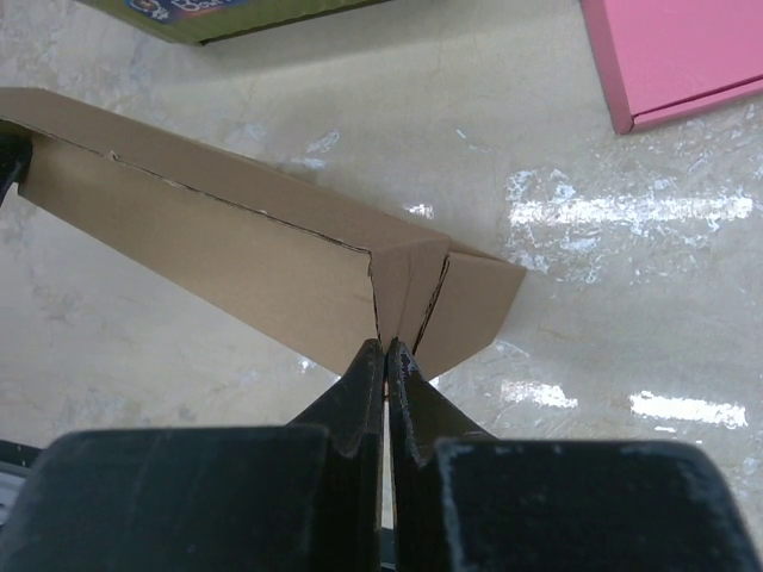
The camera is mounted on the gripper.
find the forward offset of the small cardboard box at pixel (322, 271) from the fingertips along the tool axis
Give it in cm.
3.5 centimetres.
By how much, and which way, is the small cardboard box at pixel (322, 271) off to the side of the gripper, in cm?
2.4 centimetres to the left.
